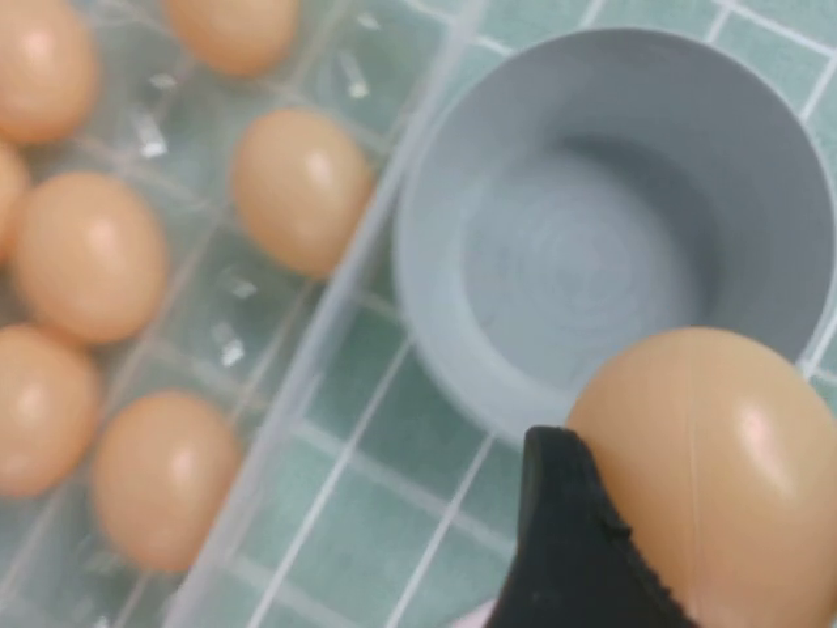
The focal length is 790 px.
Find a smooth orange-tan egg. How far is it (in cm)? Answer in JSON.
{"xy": [166, 461], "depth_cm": 23.2}
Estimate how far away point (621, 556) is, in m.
0.08
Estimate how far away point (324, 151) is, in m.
0.24
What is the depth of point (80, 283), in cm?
24.0
